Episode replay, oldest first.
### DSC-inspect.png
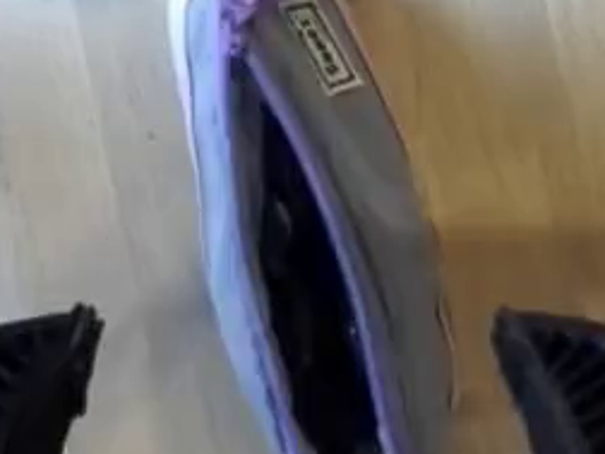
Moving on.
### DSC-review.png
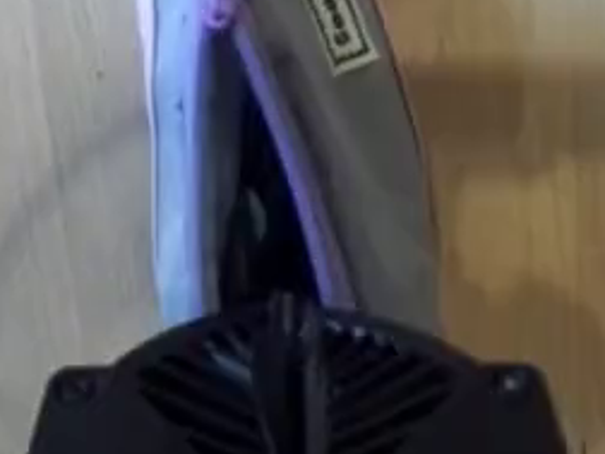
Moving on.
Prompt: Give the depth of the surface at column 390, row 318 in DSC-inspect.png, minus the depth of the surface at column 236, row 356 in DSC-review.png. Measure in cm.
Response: 14.3 cm

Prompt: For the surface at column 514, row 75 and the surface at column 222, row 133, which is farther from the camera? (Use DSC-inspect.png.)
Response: the surface at column 514, row 75

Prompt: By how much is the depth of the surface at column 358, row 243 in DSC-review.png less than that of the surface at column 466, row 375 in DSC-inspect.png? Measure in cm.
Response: 14.7 cm

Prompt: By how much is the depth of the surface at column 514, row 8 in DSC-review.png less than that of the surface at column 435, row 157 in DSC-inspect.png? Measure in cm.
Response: 7.7 cm

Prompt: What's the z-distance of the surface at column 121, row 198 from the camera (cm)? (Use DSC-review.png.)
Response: 31.6 cm

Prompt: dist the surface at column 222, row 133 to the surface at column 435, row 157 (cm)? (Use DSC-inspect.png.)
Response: 11.9 cm

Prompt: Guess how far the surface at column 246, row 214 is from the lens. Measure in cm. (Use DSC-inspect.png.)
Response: 30.4 cm

